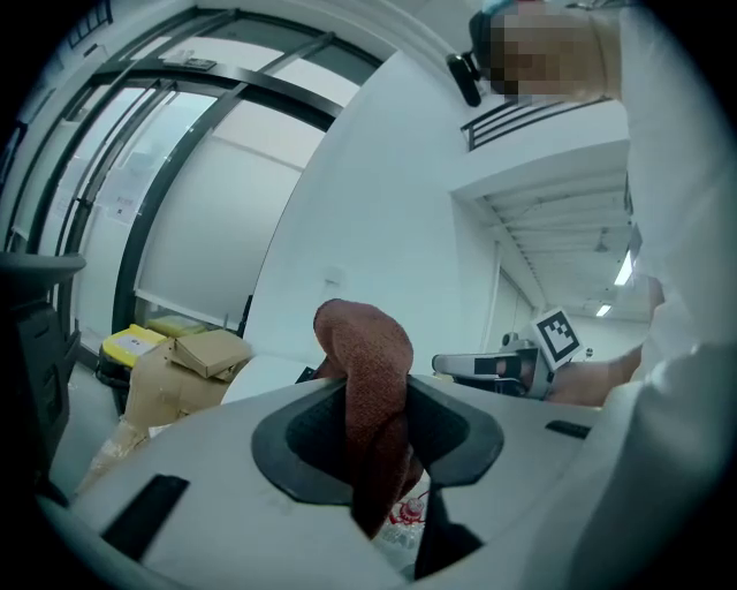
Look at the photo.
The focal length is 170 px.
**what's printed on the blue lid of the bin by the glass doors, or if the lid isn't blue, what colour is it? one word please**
yellow

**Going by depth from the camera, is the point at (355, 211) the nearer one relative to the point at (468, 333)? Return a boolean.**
true

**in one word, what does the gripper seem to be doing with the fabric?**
holding

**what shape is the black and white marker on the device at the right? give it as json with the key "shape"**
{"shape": "square"}

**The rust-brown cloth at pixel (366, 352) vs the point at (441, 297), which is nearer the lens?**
rust-brown cloth at pixel (366, 352)

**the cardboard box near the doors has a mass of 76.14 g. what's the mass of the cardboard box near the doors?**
the cardboard box has a mass of 76.14 g.

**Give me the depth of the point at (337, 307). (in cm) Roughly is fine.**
11

